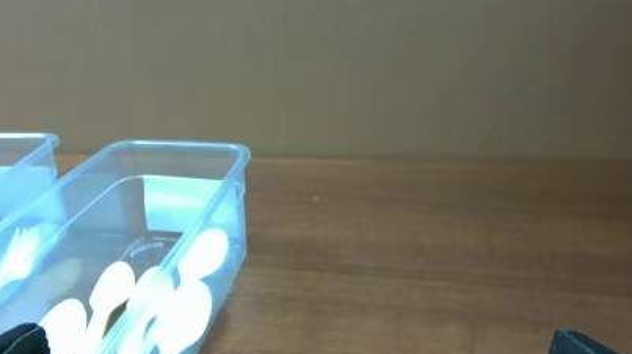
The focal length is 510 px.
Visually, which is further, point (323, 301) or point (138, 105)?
point (138, 105)

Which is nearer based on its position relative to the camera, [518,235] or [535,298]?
[535,298]

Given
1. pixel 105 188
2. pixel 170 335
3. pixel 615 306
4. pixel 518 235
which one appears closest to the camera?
pixel 170 335

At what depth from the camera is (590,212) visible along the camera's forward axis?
0.51 metres

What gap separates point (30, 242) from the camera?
1.189ft

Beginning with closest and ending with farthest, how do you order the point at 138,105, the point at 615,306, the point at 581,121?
the point at 615,306, the point at 581,121, the point at 138,105

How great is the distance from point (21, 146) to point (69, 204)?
125 mm

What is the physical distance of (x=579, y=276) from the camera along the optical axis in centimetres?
41.5

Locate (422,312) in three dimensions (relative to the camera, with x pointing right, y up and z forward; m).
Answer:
(0.079, -0.101, 0.383)

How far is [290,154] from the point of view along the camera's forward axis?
2.136 ft

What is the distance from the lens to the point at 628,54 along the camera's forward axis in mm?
550

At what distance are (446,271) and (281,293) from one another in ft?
0.45

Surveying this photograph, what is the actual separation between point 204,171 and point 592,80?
1.423 feet

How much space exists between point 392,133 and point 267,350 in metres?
0.35

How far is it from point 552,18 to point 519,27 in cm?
3.4

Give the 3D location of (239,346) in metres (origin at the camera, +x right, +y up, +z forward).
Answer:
(-0.054, -0.118, 0.355)

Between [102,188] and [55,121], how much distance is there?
0.991ft

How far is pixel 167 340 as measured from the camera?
29.7cm

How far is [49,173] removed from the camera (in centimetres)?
44.9

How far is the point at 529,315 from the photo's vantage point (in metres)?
0.38

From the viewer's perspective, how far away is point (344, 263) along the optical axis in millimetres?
440

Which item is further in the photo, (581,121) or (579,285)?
(581,121)

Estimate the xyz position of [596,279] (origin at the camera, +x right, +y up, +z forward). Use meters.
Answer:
(0.222, -0.081, 0.411)
